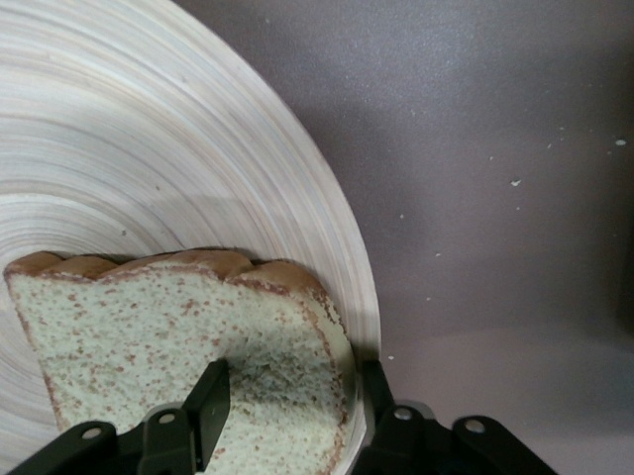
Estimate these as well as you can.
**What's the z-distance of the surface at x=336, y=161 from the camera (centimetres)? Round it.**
It's roughly 17 cm from the lens.

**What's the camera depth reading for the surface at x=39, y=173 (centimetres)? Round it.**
About 16 cm from the camera.

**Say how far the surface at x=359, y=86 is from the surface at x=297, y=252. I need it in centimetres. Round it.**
Best guess: 7 cm.

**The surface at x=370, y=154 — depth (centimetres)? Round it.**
17 cm or so.

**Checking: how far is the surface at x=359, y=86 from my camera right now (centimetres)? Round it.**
Looks like 16 cm.

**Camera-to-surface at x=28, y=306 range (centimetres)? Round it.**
The surface at x=28, y=306 sits about 16 cm away.

